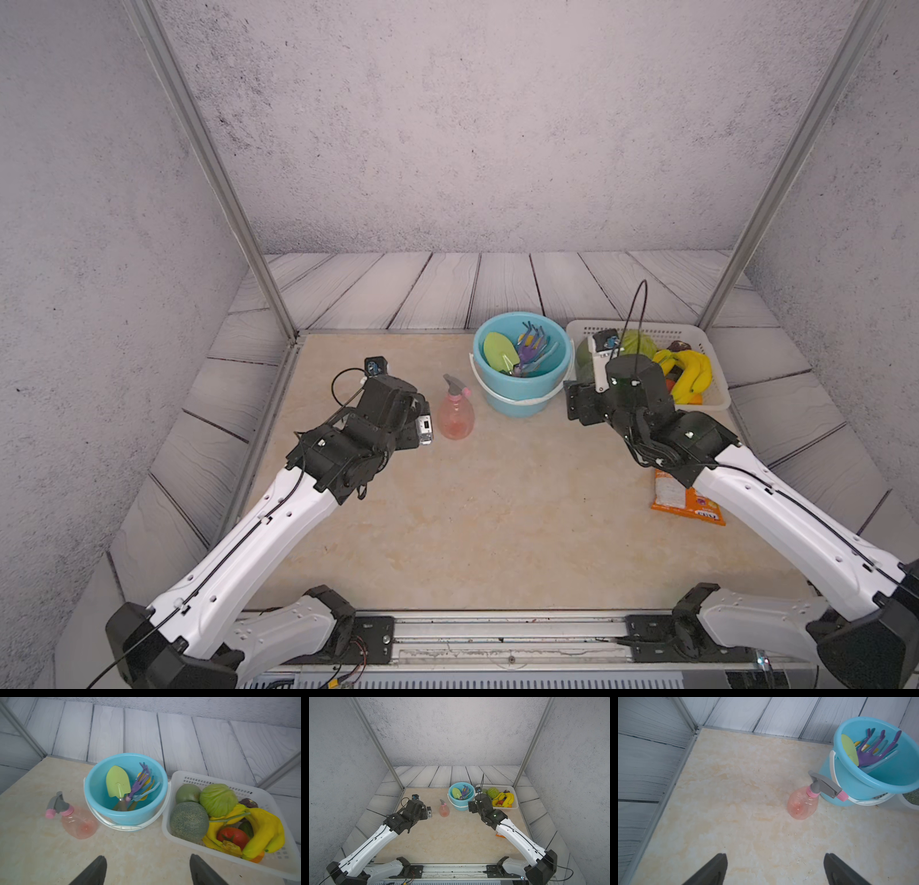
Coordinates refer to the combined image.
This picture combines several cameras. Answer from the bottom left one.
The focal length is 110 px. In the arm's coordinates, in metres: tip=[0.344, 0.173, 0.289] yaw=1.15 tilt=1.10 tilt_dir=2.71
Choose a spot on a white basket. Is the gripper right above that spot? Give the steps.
White basket: pixel (179, 774)
Spot straight below the gripper: (147, 873)
Error right in the image: about 0.119 m
Error up in the image: about 0.294 m
Image right, in the arm's axes = (cos(yaw), sin(yaw)) = (cos(1.15), sin(1.15)) = (0.408, 0.913)
Image up, in the arm's axes = (-sin(yaw), cos(yaw)) = (-0.913, 0.408)
Move = error right * image right + error up * image up = 0.119 * (0.408, 0.913) + 0.294 * (-0.913, 0.408) = (-0.220, 0.229) m
Goal = tip + move = (0.344, 0.173) + (-0.220, 0.229) = (0.124, 0.402) m
Distance to move = sqrt((-0.220)^2 + 0.229^2) = 0.318 m
Lined up (within 0.02 m)? 0.318 >= 0.02, so no
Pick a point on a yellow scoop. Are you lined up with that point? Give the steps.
Yellow scoop: pixel (147, 781)
Spot straight below the gripper: (147, 873)
Error right in the image: about -0.003 m
Error up in the image: about 0.215 m
Image right, in the arm's axes = (cos(yaw), sin(yaw)) = (cos(1.15), sin(1.15)) = (0.408, 0.913)
Image up, in the arm's axes = (-sin(yaw), cos(yaw)) = (-0.913, 0.408)
Move = error right * image right + error up * image up = -0.003 * (0.408, 0.913) + 0.215 * (-0.913, 0.408) = (-0.198, 0.085) m
Goal = tip + move = (0.344, 0.173) + (-0.198, 0.085) = (0.146, 0.258) m
Distance to move = sqrt((-0.198)^2 + 0.085^2) = 0.215 m
Lined up (within 0.02 m)? 0.215 >= 0.02, so no
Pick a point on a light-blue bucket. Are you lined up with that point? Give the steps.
Light-blue bucket: pixel (93, 797)
Spot straight below the gripper: (147, 873)
Error right in the image: about -0.130 m
Error up in the image: about 0.129 m
Image right, in the arm's axes = (cos(yaw), sin(yaw)) = (cos(1.15), sin(1.15)) = (0.408, 0.913)
Image up, in the arm's axes = (-sin(yaw), cos(yaw)) = (-0.913, 0.408)
Move = error right * image right + error up * image up = -0.130 * (0.408, 0.913) + 0.129 * (-0.913, 0.408) = (-0.171, -0.066) m
Goal = tip + move = (0.344, 0.173) + (-0.171, -0.066) = (0.173, 0.107) m
Distance to move = sqrt((-0.171)^2 + (-0.066)^2) = 0.183 m
Lined up (within 0.02 m)? 0.183 >= 0.02, so no
